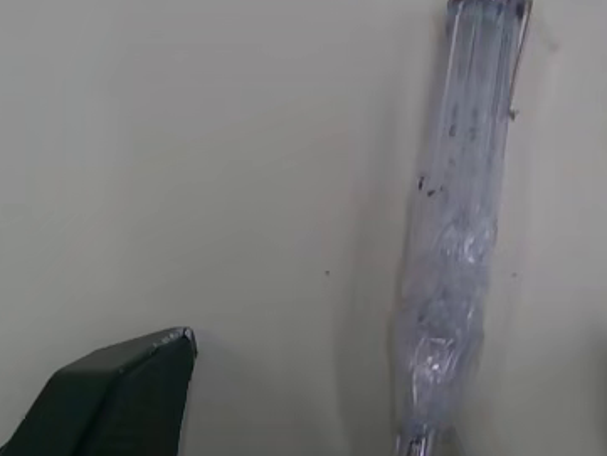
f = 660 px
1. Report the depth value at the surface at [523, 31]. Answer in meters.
The depth is 0.124 meters.
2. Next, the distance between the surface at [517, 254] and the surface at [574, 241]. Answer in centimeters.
That's roughly 1.0 centimeters.
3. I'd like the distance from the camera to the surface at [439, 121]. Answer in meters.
Around 0.115 meters.
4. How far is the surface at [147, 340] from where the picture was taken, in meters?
The surface at [147, 340] sits about 0.092 meters away.
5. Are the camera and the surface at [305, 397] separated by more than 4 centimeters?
Yes.
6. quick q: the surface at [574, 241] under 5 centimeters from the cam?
No.
